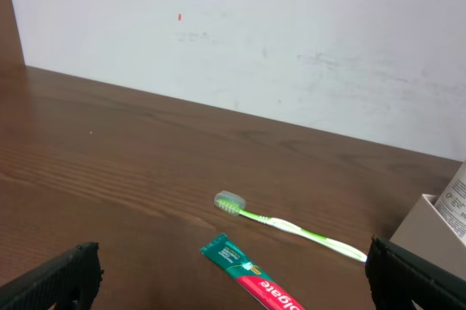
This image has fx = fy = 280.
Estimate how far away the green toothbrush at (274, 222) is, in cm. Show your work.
Physical size ~ 18.7 cm
Edge pixels: (215, 196), (361, 261)
Size in the image = sqrt((361 - 215)**2 + (261 - 196)**2) = 160 px
Depth = focal length * physical size / size in the image = 280 * 18.7 / 160 = 32.7 cm
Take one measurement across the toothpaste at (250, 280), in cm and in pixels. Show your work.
Physical size ~ 2.2 cm
Edge pixels: (244, 287), (261, 269)
Size in the image = sqrt((261 - 244)**2 + (287 - 269)**2) = 25 px
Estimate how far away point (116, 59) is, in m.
0.609
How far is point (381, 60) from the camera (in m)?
0.529
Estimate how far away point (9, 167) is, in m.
0.355
